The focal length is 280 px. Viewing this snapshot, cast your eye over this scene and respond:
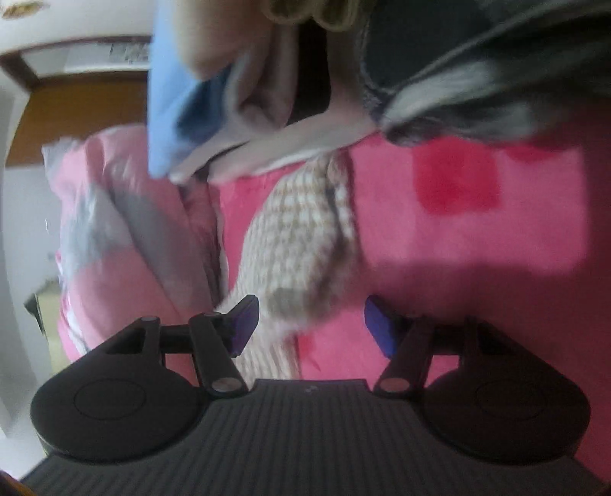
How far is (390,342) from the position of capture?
0.296 ft

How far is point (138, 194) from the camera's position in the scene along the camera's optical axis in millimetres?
364

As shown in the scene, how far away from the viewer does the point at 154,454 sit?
3.4cm

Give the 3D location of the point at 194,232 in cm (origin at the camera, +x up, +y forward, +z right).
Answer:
(1.5, 42.2, -18.3)

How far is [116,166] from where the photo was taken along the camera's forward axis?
0.359 meters

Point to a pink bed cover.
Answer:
(477, 229)

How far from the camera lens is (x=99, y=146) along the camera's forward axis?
1.206 feet

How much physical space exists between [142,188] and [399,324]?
413 millimetres

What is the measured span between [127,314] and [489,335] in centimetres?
38.0

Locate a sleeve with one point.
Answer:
(301, 243)

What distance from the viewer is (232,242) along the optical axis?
36.8 cm

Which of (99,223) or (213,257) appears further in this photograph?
(213,257)

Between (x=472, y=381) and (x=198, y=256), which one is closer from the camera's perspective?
(x=472, y=381)

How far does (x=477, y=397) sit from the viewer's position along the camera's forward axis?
0.154 feet

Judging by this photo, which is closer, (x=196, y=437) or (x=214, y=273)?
(x=196, y=437)

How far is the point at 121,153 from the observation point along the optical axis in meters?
0.370

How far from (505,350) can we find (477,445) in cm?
4.1

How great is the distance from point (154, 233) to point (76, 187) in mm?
170

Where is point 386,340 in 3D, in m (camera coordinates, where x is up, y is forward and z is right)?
(-0.034, 0.093, 0.026)
